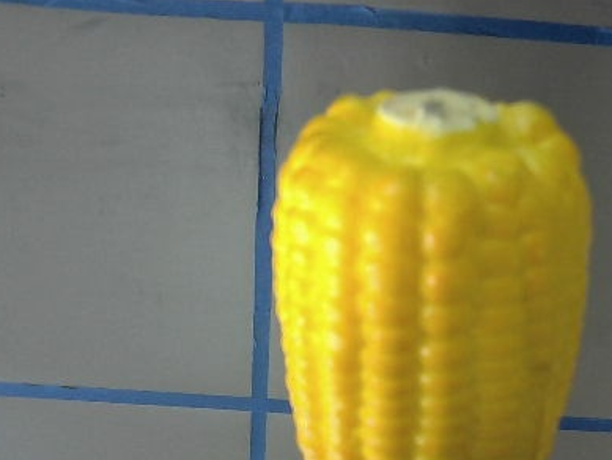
[request] How far is the point at (532, 314) from where the picture was taken? [inches]
[reply] ~4 in.
[request] how far is the point at (172, 81) from the point at (370, 410) in real life
[inches]
[reply] ~13 in.
[request] At what distance from the camera does the point at (14, 46) appear? [inches]
[reply] ~16 in.
